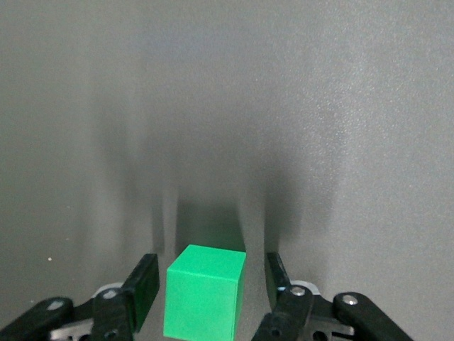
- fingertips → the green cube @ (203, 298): 4 centimetres
